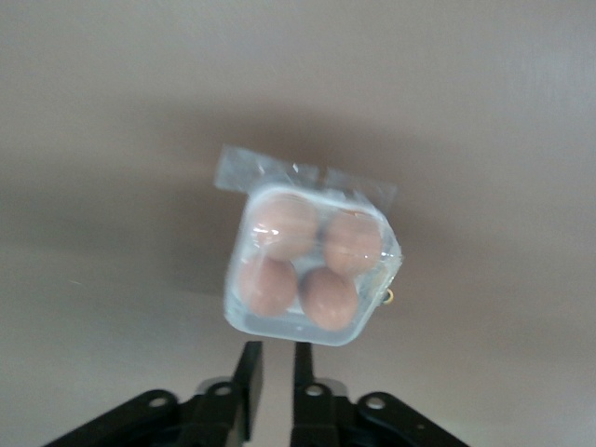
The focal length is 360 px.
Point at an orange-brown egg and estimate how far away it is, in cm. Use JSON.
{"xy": [352, 247], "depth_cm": 22.4}
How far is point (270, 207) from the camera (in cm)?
21.8
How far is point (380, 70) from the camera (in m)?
0.229
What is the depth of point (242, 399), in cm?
11.8
